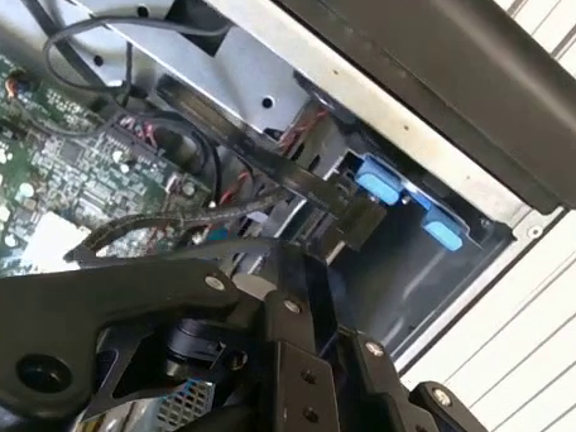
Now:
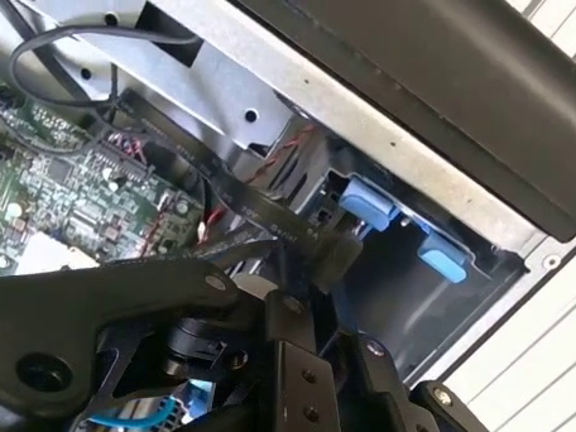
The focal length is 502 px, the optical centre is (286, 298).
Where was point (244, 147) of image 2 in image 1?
[260, 131]
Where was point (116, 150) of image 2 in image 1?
[128, 134]
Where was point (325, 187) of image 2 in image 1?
[339, 167]
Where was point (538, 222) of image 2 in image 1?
[524, 197]
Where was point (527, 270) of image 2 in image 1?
[514, 239]
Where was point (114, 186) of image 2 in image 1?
[124, 168]
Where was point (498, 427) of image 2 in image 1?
[476, 400]
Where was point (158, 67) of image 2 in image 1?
[185, 56]
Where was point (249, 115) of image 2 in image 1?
[266, 102]
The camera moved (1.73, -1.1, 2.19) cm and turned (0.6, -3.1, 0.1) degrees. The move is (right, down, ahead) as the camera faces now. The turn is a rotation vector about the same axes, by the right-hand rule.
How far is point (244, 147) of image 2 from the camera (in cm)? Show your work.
Match in image 1: (260, 131)
Lens distortion: small
Without the rotation = (260, 131) rotated by (-0.6, 3.1, -0.1) degrees = (287, 137)
Disparity in x = 287 - 244 = 43 px
Pixels from centre = 287 - 286 = 1 px
Depth = (focal length * move right - pixels from centre * move ahead) / disparity = (502 * 1.73 - 1 * 2.19) / 43 = (868.46 - 2.19) / 43 = 866.27 / 43 = 20.1 cm
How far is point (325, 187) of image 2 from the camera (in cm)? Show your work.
Match in image 1: (339, 167)
Lens distortion: small
Without the rotation = (339, 167) rotated by (-0.6, 3.1, -0.1) degrees = (366, 172)
Disparity in x = 366 - 325 = 41 px
Pixels from centre = 366 - 286 = 80 px
Depth = (focal length * move right - pixels from centre * move ahead) / disparity = (502 * 1.73 - 80 * 2.19) / 41 = (868.46 - 175.2) / 41 = 693.26 / 41 = 16.9 cm
